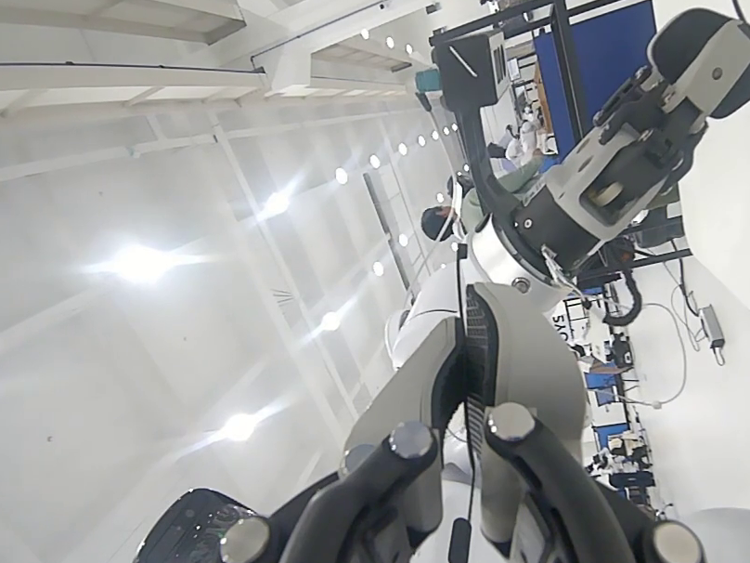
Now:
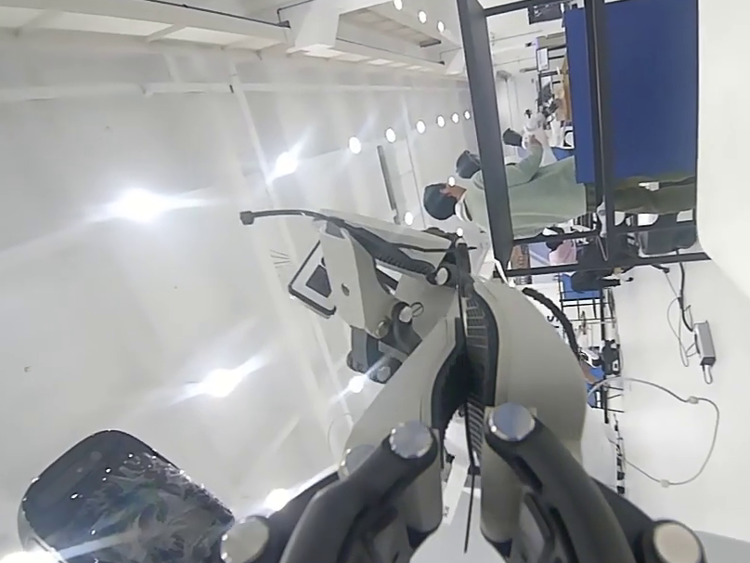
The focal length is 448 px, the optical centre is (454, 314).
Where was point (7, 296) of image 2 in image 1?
[25, 369]
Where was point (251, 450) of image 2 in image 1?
[277, 487]
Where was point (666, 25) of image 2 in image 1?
[629, 37]
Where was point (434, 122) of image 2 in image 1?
[415, 142]
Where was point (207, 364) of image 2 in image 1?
[225, 411]
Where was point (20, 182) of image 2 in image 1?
[25, 257]
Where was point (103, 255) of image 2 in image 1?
[112, 316]
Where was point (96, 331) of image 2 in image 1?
[113, 391]
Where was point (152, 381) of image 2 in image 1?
[174, 432]
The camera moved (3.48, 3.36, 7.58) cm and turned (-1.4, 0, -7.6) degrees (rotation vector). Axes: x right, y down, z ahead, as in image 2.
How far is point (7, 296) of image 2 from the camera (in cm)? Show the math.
Match in image 1: (25, 369)
Lens distortion: too large to triangulate
Depth by eye ≈ 278.7 cm
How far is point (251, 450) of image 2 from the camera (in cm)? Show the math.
Match in image 1: (277, 487)
Lens distortion: too large to triangulate
Depth by eye ≈ 430.4 cm
